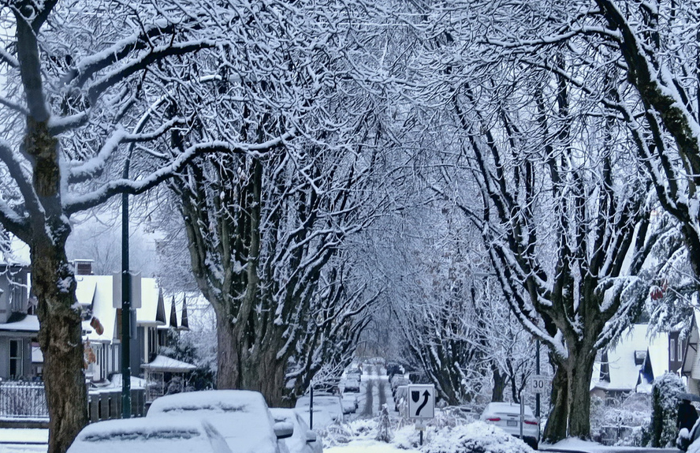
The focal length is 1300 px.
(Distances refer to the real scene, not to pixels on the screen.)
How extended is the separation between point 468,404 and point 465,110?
3691 cm

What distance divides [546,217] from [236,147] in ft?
71.3

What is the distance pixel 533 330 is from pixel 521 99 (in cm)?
1025

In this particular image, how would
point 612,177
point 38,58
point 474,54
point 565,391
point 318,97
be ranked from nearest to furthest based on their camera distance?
point 38,58 → point 474,54 → point 318,97 → point 612,177 → point 565,391

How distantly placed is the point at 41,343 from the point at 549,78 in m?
15.5

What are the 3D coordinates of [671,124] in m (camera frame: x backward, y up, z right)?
(-17.58, 1.39, 4.39)

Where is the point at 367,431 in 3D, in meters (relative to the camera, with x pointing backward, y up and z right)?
(-47.95, -7.42, 0.66)

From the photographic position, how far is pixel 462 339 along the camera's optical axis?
6441 cm

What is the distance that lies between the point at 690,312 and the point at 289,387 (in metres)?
16.2

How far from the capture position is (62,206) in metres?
17.3

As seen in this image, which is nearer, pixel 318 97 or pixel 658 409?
pixel 318 97

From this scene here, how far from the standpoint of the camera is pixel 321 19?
22564mm

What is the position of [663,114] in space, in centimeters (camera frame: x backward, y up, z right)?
(-1770, 153, 431)

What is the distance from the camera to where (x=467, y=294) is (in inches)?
2423

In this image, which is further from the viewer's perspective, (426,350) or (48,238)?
(426,350)

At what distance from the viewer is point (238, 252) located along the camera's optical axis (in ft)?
107

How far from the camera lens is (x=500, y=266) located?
3813 cm

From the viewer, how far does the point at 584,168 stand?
33.7 meters

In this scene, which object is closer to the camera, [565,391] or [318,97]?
[318,97]

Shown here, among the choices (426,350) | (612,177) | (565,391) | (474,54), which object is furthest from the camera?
(426,350)

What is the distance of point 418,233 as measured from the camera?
163 ft

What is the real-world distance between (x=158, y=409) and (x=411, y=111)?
1353cm

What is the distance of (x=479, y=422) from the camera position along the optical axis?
37.4 metres
